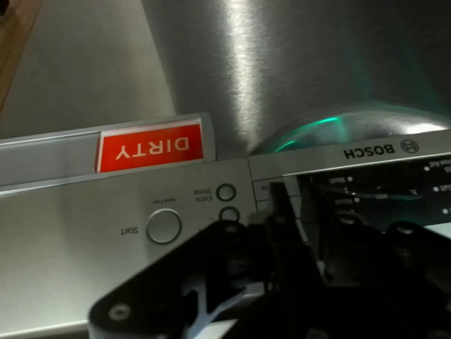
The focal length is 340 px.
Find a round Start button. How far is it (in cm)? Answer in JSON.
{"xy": [165, 226], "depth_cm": 21.4}
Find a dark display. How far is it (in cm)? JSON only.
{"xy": [388, 189], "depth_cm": 22.1}
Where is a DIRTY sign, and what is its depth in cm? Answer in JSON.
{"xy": [151, 147], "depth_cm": 25.8}
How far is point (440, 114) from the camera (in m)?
0.272
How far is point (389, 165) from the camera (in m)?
0.229
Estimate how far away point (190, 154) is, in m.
0.254
